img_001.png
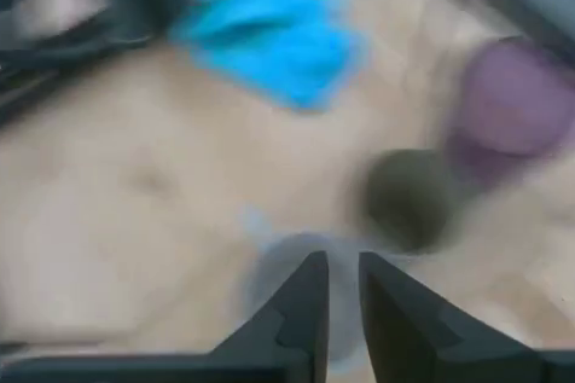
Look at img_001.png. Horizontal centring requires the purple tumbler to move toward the left.
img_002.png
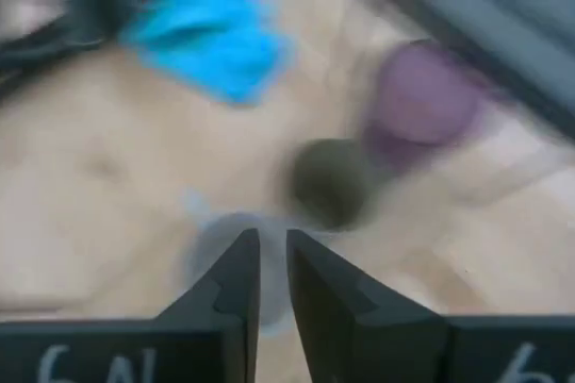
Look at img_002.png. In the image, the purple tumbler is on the right.
